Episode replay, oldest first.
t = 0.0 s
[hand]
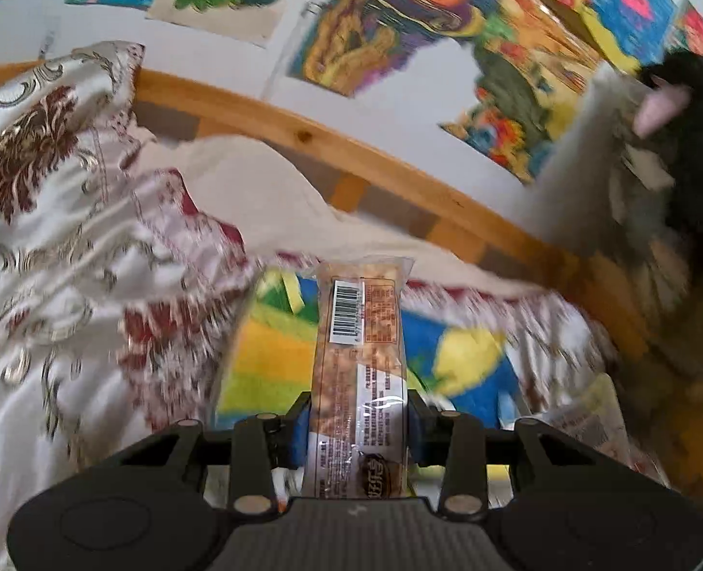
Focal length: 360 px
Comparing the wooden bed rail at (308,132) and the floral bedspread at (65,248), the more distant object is the wooden bed rail.
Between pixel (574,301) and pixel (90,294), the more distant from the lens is pixel (574,301).
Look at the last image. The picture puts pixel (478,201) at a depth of 62.6 cm.
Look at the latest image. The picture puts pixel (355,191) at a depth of 60.0 cm.
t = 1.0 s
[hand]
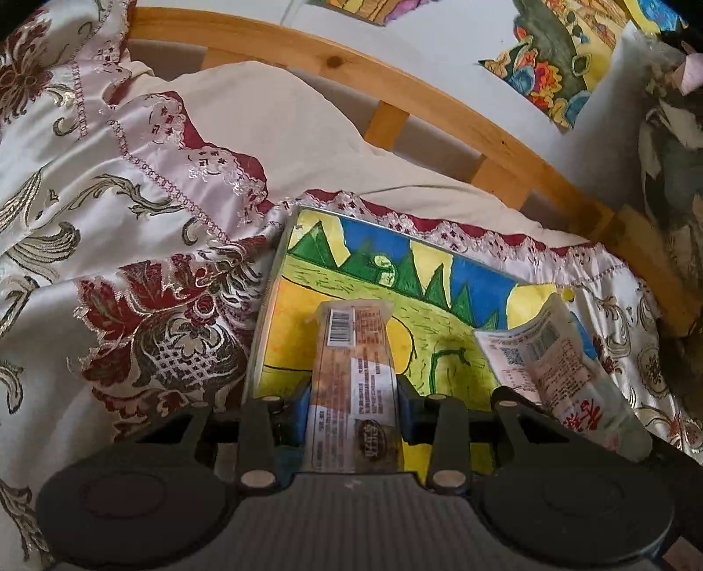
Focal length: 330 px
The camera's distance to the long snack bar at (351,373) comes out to 13.6 cm.
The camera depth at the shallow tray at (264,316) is 20.5 cm.
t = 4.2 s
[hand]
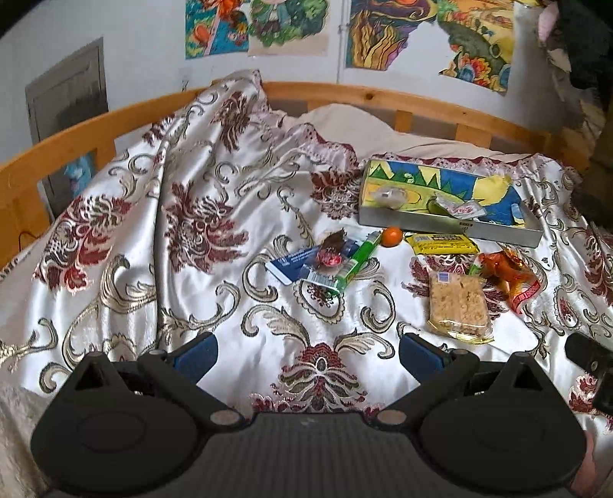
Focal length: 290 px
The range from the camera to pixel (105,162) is 40.4 cm.
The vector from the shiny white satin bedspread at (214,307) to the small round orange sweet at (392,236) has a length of 26.6 cm.
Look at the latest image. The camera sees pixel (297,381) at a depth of 22.9 cm.
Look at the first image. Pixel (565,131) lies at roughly 60.2 cm from the camera.
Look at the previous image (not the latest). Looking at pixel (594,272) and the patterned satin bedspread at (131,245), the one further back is pixel (594,272).
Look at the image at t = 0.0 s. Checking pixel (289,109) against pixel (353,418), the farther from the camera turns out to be pixel (289,109).
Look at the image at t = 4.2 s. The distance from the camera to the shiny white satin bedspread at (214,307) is 28.2 cm.
